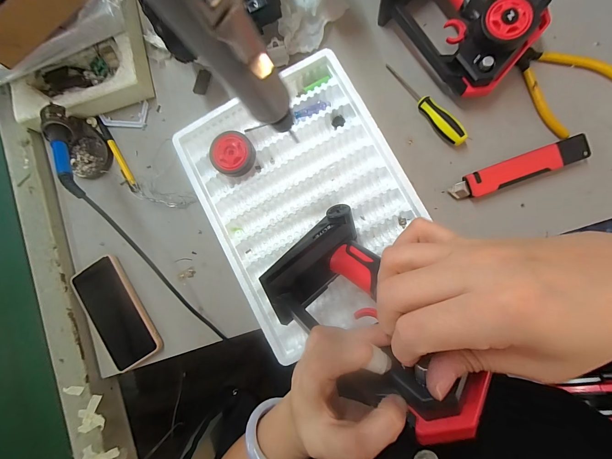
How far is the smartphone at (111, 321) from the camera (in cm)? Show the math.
Opposite edges: (86, 267), (140, 362)
Physical span across the line of sight ≈ 15.9 cm
Apparent span = √((140 - 86)² + (362 - 267)²) = 109 px
Focal length ≈ 280 px
Distance from the camera = focal length × physical span / apparent span = 280 × 15.9 / 109 = 40.8 cm
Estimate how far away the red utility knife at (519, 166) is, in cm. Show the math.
Opposite edges: (449, 194), (588, 144)
Physical span across the line of sight ≈ 19.4 cm
Apparent span = √((588 - 449)² + (194 - 144)²) = 148 px
Distance from the camera = focal length × physical span / apparent span = 280 × 19.4 / 148 = 36.7 cm
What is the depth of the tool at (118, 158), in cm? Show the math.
Opposite edges: (97, 116), (136, 192)
Physical span across the line of sight ≈ 13.2 cm
Apparent span = √((136 - 97)² + (192 - 116)²) = 85 px
Distance from the camera = focal length × physical span / apparent span = 280 × 13.2 / 85 = 43.5 cm
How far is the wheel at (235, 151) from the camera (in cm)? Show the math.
Opposite edges: (208, 153), (256, 153)
Physical span across the line of sight ≈ 6.4 cm
Apparent span = 256 - 208 = 48 px
Distance from the camera = focal length × physical span / apparent span = 280 × 6.4 / 48 = 37.3 cm
